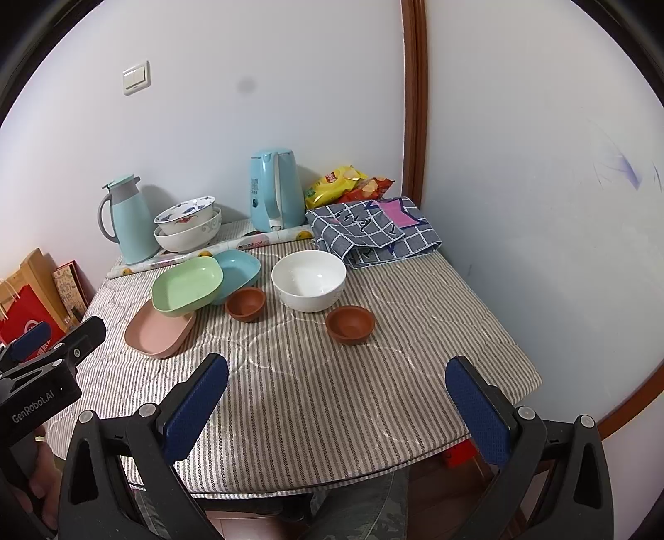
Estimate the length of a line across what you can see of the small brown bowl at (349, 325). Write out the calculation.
Physical size ≈ 7.2 cm
Opposite edges: (325, 325), (374, 325)
Size in pixels = 374 − 325 = 49 px
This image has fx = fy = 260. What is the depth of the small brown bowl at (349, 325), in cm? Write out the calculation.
Depth = focal length × physical size / size in pixels = 260 × 7.2 / 49 = 38.2 cm
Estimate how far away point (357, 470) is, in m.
0.23
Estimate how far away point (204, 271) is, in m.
0.45
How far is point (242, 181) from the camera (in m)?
0.66
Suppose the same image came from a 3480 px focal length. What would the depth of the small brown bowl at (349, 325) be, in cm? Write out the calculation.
Depth = focal length × physical size / size in pixels = 3480 × 7.2 / 49 = 511.3 cm
